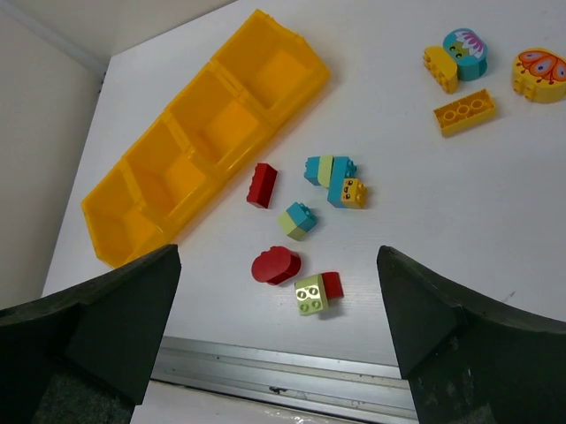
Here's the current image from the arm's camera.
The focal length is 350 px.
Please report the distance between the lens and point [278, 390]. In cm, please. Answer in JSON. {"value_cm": 45.7}
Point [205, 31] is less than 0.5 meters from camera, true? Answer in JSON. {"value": false}
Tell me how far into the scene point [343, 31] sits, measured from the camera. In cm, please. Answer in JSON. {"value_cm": 57.3}
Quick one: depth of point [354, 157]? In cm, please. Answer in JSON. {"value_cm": 49.2}
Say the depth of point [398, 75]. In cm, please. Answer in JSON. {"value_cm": 49.8}
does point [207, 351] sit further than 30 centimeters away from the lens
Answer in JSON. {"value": true}
